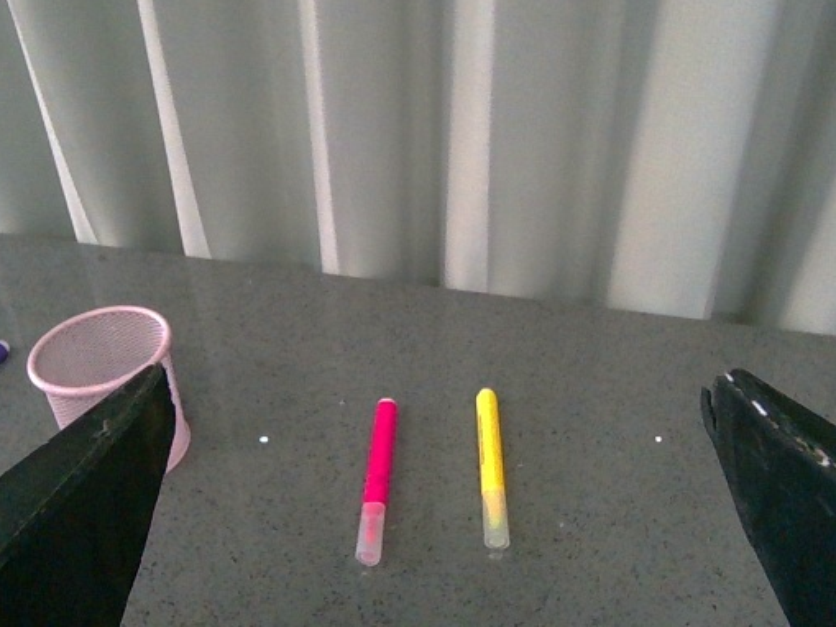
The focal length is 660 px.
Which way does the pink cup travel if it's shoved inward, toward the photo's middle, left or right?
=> right
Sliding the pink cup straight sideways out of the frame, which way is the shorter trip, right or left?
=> left
